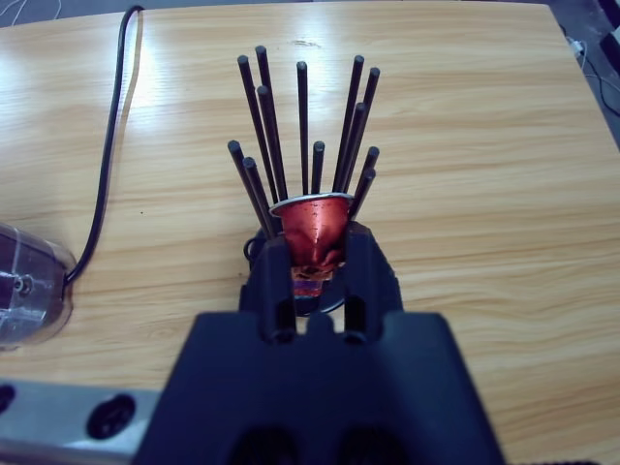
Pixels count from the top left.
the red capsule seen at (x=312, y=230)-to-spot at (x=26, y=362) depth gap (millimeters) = 132
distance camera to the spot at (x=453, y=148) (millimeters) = 331
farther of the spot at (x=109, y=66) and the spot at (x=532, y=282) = spot at (x=109, y=66)
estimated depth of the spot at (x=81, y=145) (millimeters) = 306
